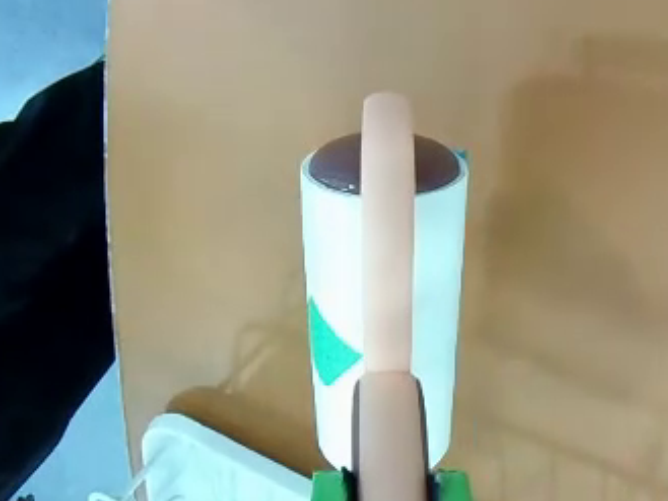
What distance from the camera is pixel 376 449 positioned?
5.29 inches

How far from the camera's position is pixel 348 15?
0.247 m

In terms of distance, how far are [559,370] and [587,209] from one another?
0.231 feet

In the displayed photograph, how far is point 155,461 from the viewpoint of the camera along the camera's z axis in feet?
1.278

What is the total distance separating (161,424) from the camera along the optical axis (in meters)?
0.383

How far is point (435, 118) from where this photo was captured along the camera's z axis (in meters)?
0.249

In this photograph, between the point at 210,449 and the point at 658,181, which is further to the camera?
the point at 210,449

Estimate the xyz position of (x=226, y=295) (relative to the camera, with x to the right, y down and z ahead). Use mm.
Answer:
(-51, 21, 344)

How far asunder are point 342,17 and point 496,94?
61 millimetres

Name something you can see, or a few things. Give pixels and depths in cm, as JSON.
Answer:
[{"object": "white roll", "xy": [435, 289], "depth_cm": 17.1}]

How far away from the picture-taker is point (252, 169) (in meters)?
0.300

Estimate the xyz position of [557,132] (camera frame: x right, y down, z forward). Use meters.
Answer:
(0.072, -0.039, 0.230)

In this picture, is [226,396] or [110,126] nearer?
[110,126]

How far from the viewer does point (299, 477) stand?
355 mm

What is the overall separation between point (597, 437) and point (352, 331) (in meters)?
0.158

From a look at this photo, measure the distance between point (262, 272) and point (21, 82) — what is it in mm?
1391

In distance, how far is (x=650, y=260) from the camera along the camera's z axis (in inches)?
9.18
